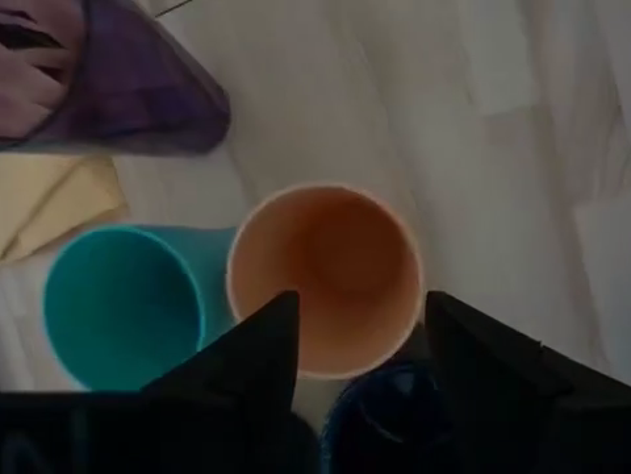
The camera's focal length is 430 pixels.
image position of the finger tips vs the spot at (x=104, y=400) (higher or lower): Higher.
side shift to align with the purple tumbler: 15.1 centimetres to the left.
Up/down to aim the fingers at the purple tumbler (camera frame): Up.
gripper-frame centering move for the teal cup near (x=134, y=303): 11.7 centimetres to the left, 5.4 centimetres down.
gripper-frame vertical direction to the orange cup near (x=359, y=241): Down.
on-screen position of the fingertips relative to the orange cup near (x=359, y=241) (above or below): Below.
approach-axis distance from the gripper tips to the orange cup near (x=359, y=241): 16.5 centimetres.
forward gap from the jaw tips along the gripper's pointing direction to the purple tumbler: 12.3 centimetres.
